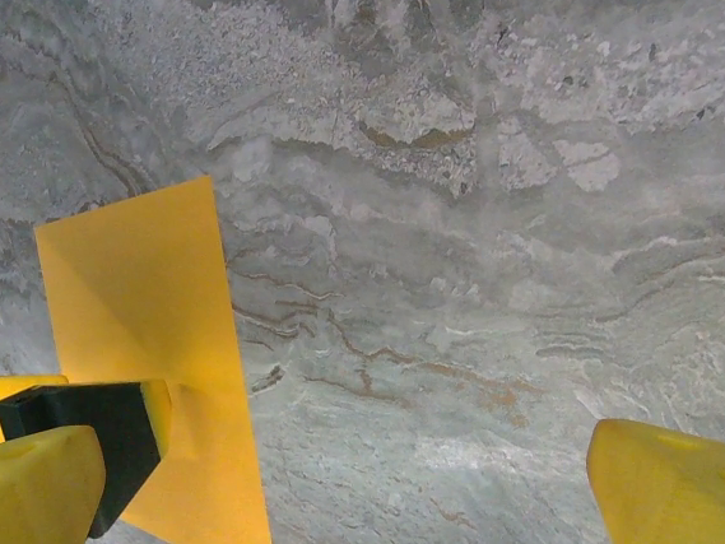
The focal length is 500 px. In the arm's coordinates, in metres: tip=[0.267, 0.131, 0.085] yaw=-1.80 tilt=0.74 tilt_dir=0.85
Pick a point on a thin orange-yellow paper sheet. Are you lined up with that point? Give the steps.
Thin orange-yellow paper sheet: pixel (133, 268)
Going straight down, the gripper lands at: (495, 353)
Offset right in the image ≈ -0.197 m
Offset up in the image ≈ 0.014 m
Image right, in the arm's axes = (cos(yaw), sin(yaw)) = (cos(-1.80), sin(-1.80)) = (-0.227, -0.974)
Image up, in the arm's axes = (-sin(yaw), cos(yaw)) = (0.974, -0.227)
Move = offset right · image right + offset up · image up = -0.197 · (-0.227, -0.974) + 0.014 · (0.974, -0.227) = (0.058, 0.189) m
Goal = tip + move = (0.267, 0.131) + (0.058, 0.189) = (0.325, 0.320) m
Distance to move = √(0.058² + 0.189²) = 0.198 m
Lined up (within 0.02 m)? 0.198 ≥ 0.02, so no
